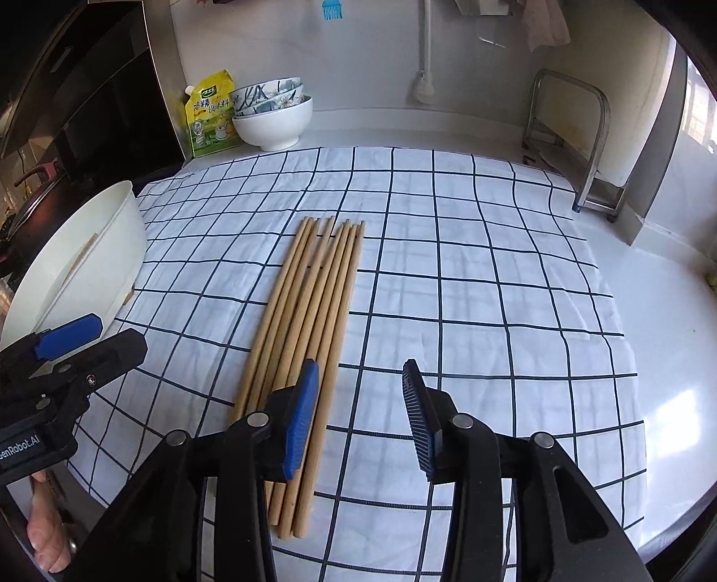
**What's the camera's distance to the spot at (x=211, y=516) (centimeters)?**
~10.5 cm.

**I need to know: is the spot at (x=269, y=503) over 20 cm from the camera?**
No.

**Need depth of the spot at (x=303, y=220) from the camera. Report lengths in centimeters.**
~24.6 cm.

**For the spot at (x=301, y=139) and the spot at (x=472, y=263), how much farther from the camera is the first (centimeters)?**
~20.6 cm.

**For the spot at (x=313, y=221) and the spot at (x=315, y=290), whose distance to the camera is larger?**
The spot at (x=313, y=221).

